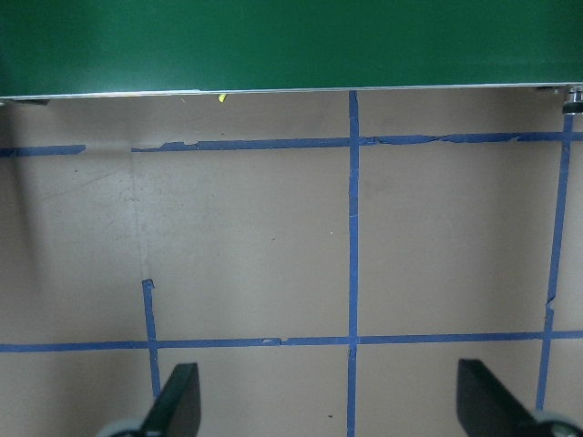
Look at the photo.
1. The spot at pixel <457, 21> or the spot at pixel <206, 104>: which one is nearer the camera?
spot at pixel <457, 21>
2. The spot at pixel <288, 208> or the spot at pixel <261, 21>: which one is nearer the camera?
spot at pixel <261, 21>
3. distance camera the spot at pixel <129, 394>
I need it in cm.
53.4
